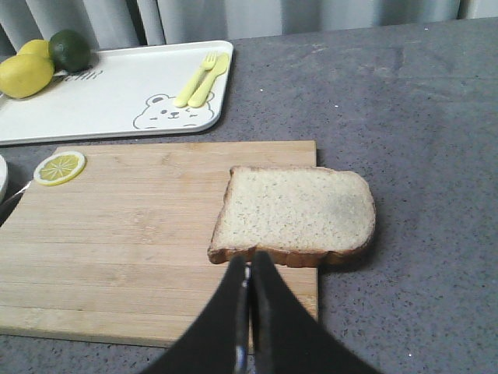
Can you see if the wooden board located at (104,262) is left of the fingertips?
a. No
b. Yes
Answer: b.
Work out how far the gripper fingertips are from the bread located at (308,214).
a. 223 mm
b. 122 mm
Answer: a.
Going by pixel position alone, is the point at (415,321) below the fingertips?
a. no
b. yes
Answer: b.
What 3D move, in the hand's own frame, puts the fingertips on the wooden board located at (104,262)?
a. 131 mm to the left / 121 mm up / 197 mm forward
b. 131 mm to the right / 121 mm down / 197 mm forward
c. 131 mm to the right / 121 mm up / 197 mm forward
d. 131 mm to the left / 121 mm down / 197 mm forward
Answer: d.
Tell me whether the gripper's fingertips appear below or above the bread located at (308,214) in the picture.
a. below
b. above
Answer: a.
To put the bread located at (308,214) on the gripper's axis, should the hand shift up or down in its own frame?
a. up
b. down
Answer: b.
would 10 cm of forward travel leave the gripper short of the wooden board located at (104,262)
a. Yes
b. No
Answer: a.
